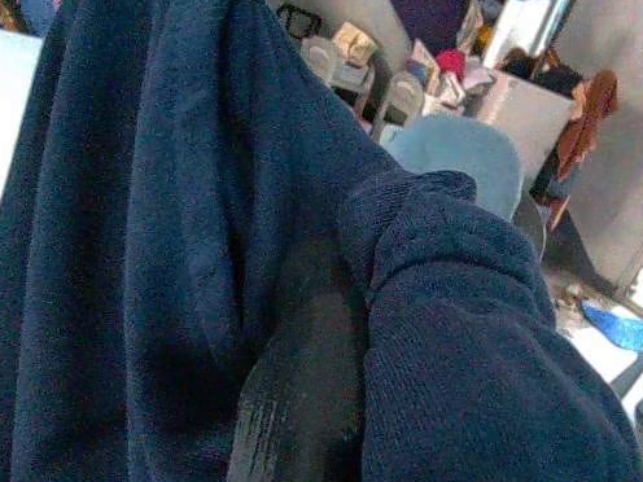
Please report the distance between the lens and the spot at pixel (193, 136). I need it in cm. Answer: 8.4cm
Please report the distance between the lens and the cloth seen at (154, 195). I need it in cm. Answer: 8.4cm
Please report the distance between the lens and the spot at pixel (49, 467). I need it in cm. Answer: 8.8cm
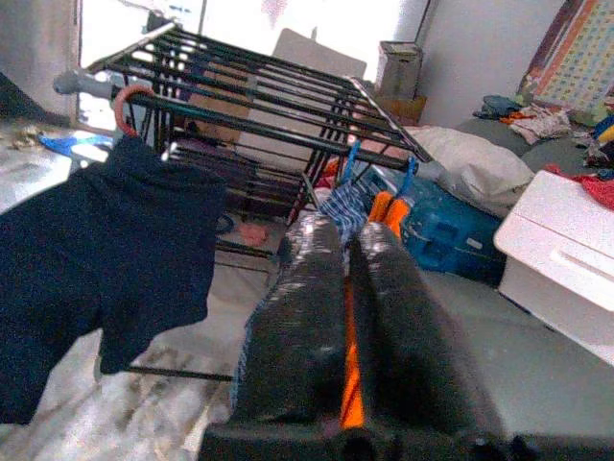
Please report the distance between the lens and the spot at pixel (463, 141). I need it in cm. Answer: 115.0cm
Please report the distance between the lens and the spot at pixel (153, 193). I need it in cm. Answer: 49.2cm
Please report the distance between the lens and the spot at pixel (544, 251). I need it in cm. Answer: 75.5cm
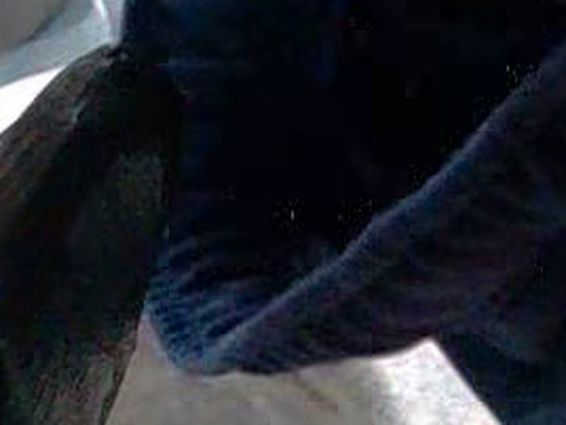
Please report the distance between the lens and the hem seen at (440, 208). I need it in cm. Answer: 8.2cm
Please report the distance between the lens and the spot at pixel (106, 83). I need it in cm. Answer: 8.6cm
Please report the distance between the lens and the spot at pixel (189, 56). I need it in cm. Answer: 14.1cm
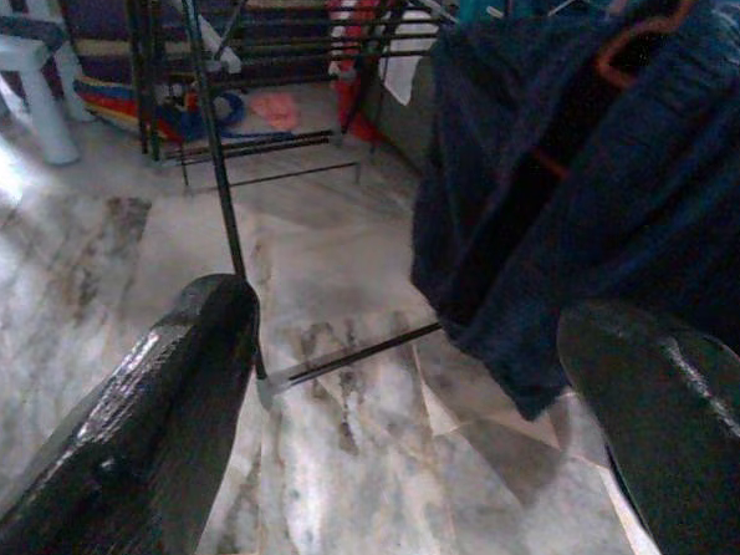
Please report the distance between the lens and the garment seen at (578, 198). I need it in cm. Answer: 29.0cm
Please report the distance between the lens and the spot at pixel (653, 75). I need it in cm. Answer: 24.9cm
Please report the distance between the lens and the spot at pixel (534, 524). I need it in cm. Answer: 79.1cm
